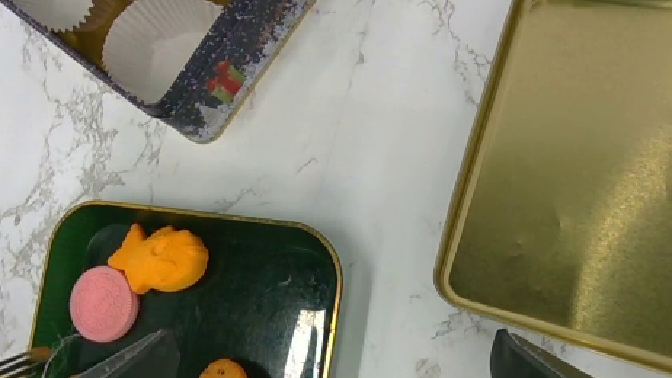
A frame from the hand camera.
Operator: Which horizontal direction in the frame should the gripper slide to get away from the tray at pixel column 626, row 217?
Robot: left
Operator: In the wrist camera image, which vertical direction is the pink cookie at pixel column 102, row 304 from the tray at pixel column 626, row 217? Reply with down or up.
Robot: down
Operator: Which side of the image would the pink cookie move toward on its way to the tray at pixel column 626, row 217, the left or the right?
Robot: right
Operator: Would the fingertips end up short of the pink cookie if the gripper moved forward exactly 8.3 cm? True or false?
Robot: true
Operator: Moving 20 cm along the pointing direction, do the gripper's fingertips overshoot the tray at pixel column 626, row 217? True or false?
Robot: true
